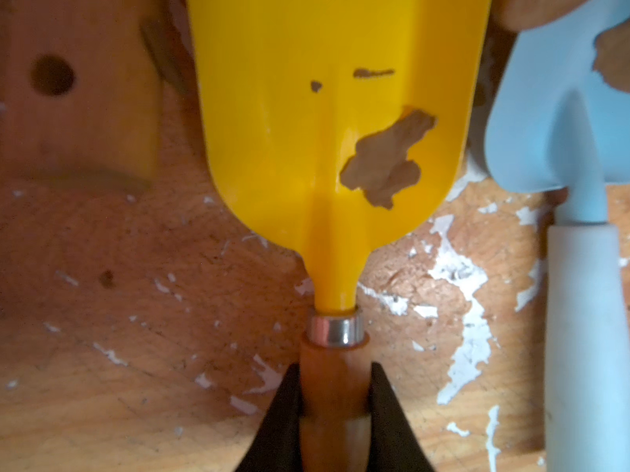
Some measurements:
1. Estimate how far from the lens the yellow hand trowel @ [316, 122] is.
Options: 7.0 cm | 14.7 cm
7.0 cm
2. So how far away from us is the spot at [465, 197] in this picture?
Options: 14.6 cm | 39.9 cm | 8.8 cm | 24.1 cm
8.8 cm
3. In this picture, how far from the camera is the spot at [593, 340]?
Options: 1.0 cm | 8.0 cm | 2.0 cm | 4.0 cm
8.0 cm
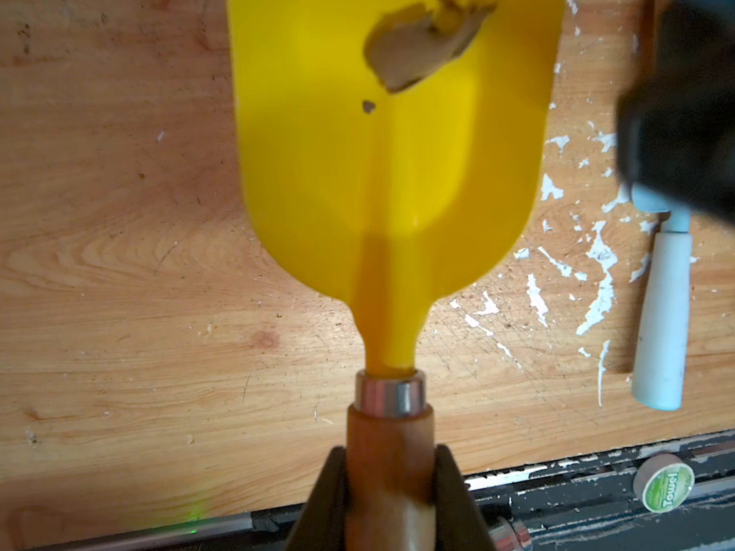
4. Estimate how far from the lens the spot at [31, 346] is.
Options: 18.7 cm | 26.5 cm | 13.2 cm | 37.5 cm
18.7 cm
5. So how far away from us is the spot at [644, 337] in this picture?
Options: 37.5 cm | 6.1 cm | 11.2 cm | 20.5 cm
20.5 cm
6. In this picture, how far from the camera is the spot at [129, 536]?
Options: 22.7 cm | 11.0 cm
22.7 cm
